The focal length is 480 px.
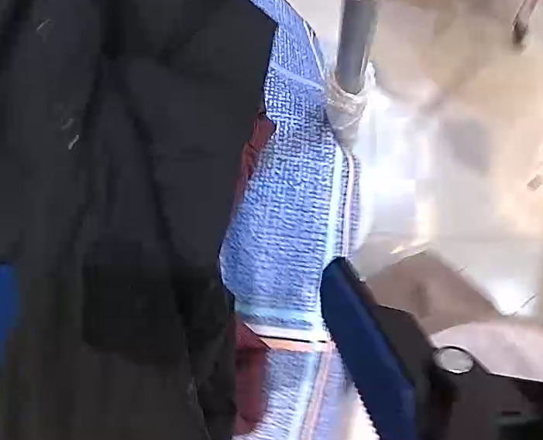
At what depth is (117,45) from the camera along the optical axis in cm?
15.9

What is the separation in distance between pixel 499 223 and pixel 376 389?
0.88 metres

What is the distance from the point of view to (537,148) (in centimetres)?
85.3

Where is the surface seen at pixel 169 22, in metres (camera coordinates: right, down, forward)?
(-0.037, -0.075, 0.166)

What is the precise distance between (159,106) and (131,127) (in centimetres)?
1.3

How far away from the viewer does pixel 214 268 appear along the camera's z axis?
150mm

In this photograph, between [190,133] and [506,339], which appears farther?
[506,339]

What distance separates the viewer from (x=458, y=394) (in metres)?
0.08

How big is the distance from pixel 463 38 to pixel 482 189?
304 millimetres

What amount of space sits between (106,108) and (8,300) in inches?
2.98

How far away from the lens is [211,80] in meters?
0.16

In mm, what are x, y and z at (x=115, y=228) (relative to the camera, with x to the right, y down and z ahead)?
(-49, 3, 145)

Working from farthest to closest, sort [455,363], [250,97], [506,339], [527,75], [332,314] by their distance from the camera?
[527,75]
[506,339]
[250,97]
[332,314]
[455,363]

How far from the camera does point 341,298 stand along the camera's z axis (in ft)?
0.37

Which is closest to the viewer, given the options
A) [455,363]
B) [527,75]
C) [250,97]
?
[455,363]

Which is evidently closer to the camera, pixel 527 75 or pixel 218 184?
pixel 218 184

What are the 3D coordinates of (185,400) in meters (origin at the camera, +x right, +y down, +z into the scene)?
(-0.025, 0.059, 0.144)

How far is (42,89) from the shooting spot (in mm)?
138

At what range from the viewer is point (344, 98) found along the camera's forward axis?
199 mm

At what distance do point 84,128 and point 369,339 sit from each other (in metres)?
0.11

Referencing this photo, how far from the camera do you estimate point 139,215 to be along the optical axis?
5.80 inches

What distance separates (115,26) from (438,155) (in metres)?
0.82

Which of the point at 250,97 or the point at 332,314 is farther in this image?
the point at 250,97
